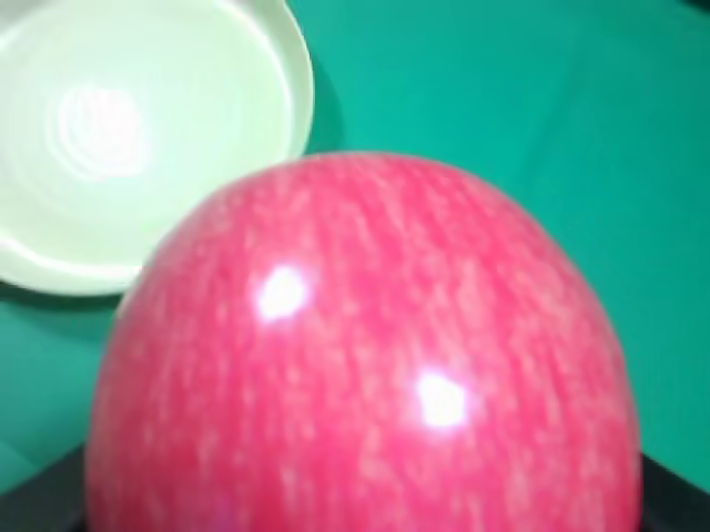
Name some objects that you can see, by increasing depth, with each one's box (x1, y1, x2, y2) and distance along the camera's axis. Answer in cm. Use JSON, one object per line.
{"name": "light green plate", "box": [0, 0, 314, 295], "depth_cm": 26.3}
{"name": "light green plate", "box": [0, 0, 710, 490], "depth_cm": 27.7}

